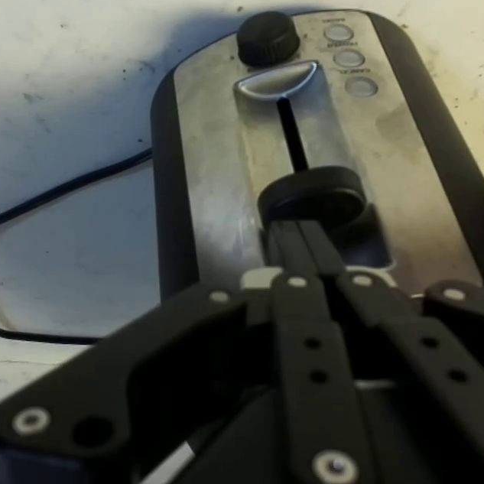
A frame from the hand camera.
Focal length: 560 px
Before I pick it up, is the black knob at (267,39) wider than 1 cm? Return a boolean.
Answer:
True
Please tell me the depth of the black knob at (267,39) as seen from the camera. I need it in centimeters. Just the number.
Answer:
25
